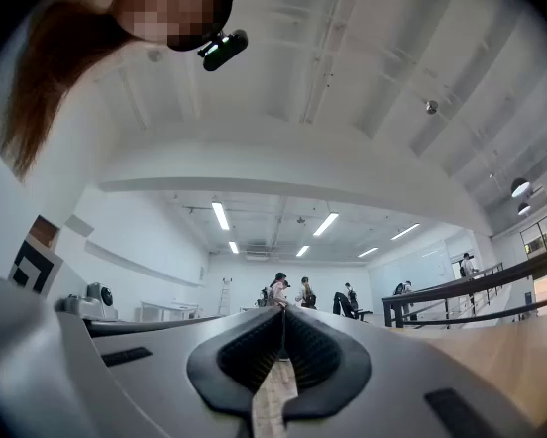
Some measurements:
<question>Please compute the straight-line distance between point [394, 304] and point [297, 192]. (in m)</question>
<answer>1.5m</answer>
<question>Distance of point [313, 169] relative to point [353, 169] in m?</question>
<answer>0.6m</answer>
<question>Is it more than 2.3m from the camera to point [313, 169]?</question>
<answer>No</answer>
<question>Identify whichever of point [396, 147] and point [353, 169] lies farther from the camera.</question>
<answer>Point [396, 147]</answer>
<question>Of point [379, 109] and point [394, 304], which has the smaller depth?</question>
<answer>Point [394, 304]</answer>
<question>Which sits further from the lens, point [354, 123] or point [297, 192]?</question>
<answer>Point [354, 123]</answer>
